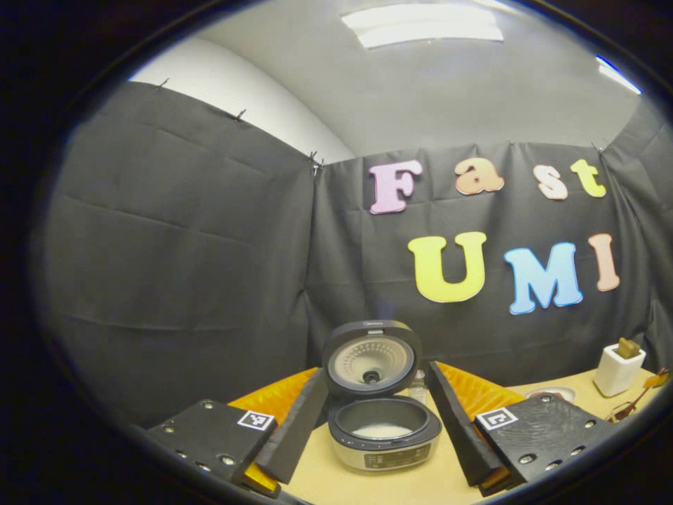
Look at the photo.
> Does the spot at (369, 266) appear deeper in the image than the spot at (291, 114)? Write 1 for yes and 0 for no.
0
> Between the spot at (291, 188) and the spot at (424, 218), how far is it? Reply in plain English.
Around 78.1 centimetres, point to point.
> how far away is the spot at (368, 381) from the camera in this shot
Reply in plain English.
I'd estimate 47.7 centimetres.
